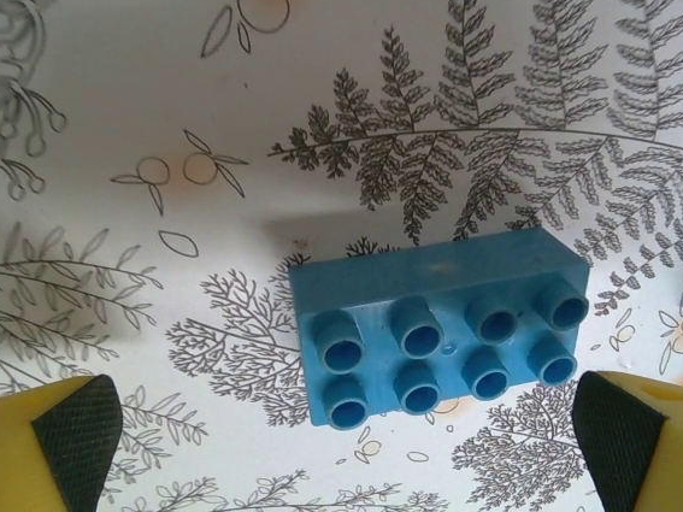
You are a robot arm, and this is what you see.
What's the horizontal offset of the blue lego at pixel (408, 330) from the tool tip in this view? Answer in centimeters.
Right by 1.2 cm

